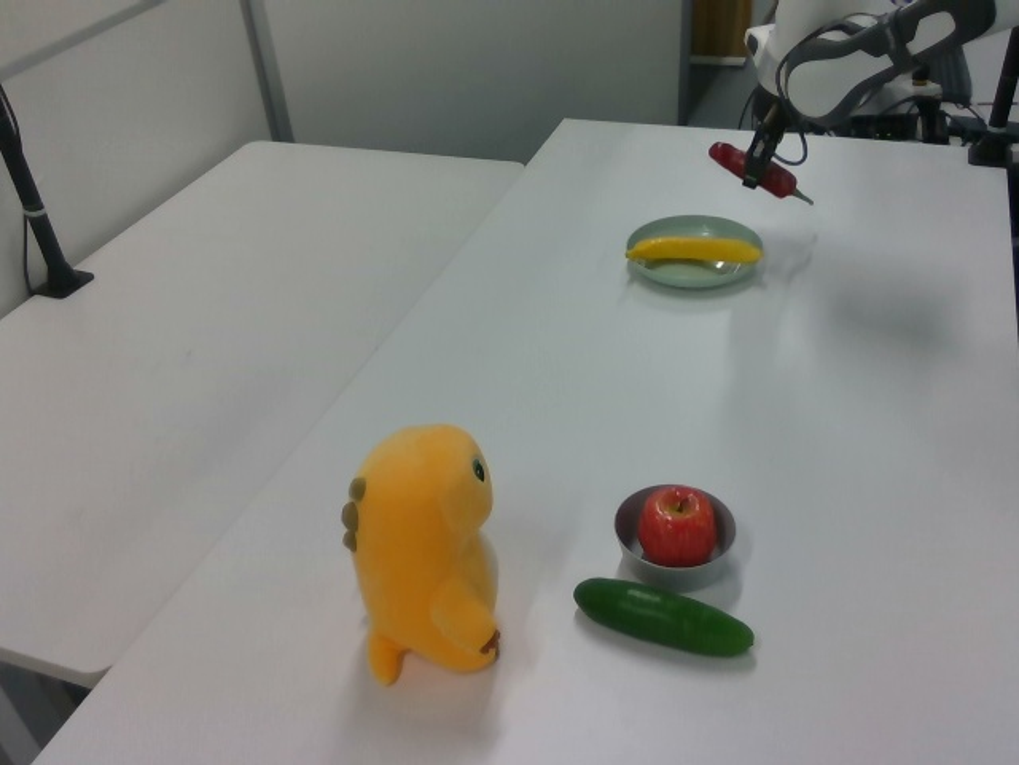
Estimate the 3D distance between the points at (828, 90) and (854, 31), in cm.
8.3
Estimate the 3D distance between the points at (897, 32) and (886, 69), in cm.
4.2
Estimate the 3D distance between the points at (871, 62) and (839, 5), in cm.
13.4
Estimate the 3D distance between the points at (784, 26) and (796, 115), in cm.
14.2
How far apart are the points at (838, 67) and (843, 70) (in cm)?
0.7
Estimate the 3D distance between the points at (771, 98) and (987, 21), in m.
0.35
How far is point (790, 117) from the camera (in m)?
1.31
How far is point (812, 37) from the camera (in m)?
1.20
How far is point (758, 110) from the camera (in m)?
1.33
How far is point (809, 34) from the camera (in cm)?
119.6
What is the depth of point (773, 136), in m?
1.34
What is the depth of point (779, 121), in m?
1.32
